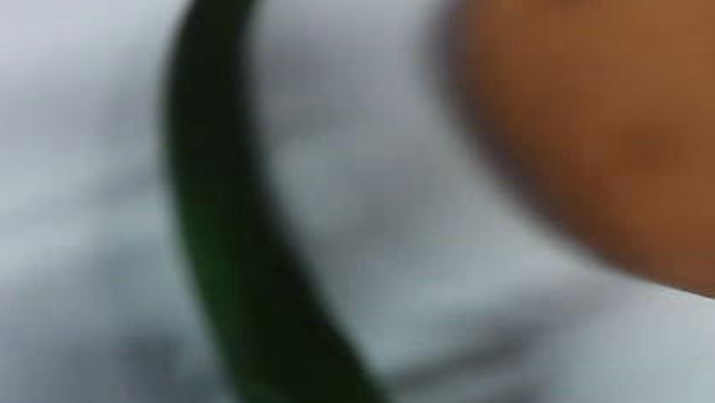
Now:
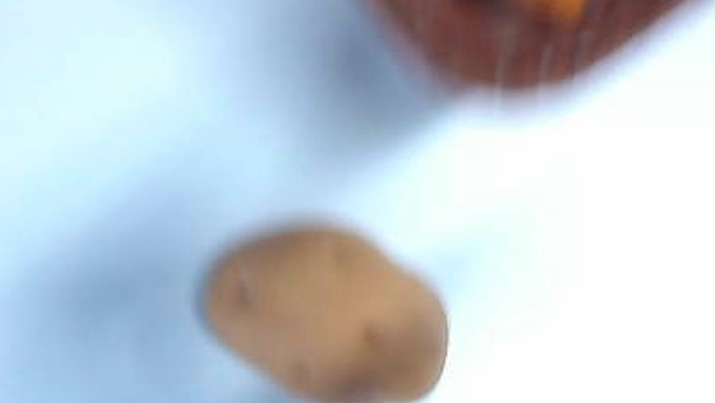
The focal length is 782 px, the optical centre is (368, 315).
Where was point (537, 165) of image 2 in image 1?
out of view
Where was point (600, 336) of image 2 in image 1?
out of view
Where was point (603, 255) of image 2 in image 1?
out of view
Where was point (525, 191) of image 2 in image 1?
out of view
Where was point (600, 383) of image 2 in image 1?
out of view
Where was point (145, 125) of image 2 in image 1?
out of view
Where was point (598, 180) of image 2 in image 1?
out of view
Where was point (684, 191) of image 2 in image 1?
out of view
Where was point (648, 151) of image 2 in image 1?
out of view
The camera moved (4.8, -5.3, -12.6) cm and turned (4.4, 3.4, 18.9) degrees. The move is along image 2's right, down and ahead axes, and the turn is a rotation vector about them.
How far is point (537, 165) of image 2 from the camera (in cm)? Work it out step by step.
Same point in image 1: out of view, so can't triangulate
Depth by eye ≈ 33.6 cm
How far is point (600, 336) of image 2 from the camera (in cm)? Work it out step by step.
Same point in image 1: out of view, so can't triangulate
Depth by eye ≈ 32.7 cm
